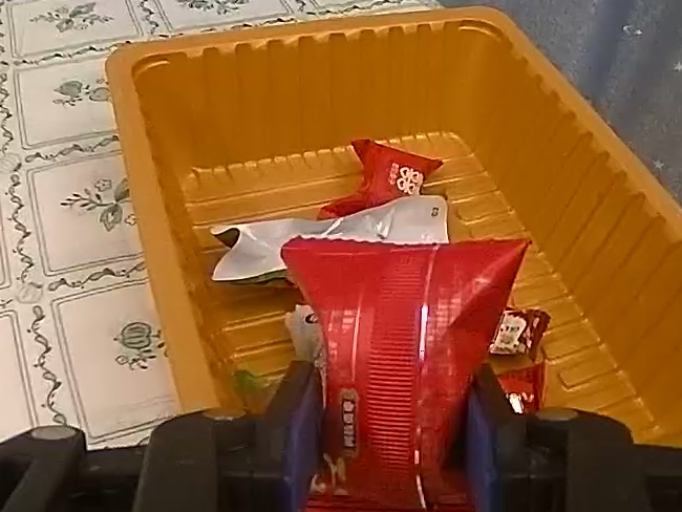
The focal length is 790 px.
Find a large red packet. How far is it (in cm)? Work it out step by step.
Pixel: (406, 319)
Edges: (402, 508), (405, 245)
Size in the image = sqrt((405 - 402)^2 + (508 - 245)^2) = 263 px
Physical size ≈ 4.9 cm
Depth = focal length * physical size / size in the image = 790 * 4.9 / 263 = 14.7 cm
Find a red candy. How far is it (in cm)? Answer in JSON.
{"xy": [395, 172], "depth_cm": 37.2}
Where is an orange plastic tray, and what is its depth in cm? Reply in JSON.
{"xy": [243, 125], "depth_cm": 38.9}
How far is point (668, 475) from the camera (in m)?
0.091
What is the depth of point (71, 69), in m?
0.431
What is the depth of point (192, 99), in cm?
37.0
